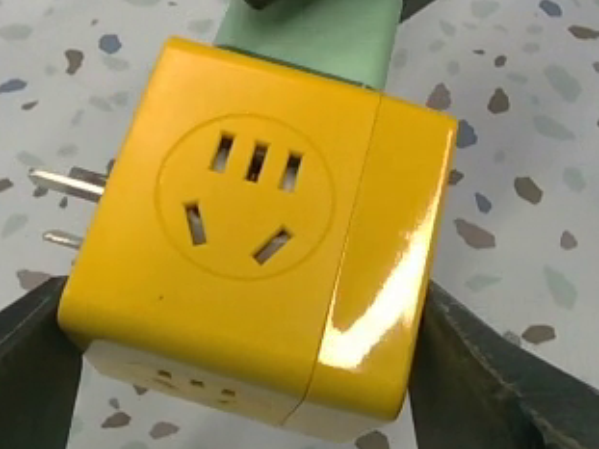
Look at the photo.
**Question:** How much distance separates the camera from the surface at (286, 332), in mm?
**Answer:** about 123 millimeters

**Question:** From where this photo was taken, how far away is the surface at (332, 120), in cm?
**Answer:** about 13.9 centimeters

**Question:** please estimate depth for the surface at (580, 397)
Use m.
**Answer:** about 0.089 meters

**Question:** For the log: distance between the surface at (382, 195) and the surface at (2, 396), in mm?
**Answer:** about 70 millimeters

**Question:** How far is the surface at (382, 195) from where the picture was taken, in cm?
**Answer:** about 13.4 centimeters

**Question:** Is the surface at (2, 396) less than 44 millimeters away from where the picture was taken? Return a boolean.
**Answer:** false

